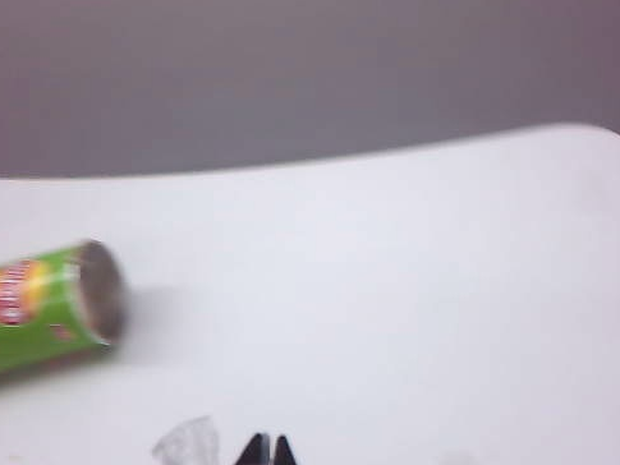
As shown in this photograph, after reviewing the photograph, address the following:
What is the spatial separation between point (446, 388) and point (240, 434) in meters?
0.112

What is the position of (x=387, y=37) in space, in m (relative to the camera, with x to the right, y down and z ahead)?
(0.102, -0.256, 0.755)

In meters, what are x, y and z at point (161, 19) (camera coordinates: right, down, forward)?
(-0.208, -0.299, 0.818)

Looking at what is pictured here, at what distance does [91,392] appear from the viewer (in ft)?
1.194

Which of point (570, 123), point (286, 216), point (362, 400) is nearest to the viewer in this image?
point (362, 400)

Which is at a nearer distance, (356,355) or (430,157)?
(356,355)

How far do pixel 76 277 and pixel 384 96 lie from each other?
0.569 meters

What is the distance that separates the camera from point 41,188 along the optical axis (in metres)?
0.570

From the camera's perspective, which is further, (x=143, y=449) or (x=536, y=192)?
(x=536, y=192)

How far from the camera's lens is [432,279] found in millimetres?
363

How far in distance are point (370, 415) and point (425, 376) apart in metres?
0.037

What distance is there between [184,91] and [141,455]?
26.56 inches

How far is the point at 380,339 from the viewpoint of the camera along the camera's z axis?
0.338 m

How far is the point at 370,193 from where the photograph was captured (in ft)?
1.452

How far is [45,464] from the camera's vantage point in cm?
33.3

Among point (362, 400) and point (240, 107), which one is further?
point (240, 107)

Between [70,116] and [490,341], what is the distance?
880mm

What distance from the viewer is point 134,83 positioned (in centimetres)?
90.9

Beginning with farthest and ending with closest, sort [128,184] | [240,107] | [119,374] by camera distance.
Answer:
1. [240,107]
2. [128,184]
3. [119,374]

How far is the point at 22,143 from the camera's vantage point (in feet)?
3.517

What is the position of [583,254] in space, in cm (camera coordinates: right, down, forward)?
(16.3, 1.3, 34.4)

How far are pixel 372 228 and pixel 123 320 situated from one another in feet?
0.605

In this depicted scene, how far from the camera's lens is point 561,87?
0.747 metres
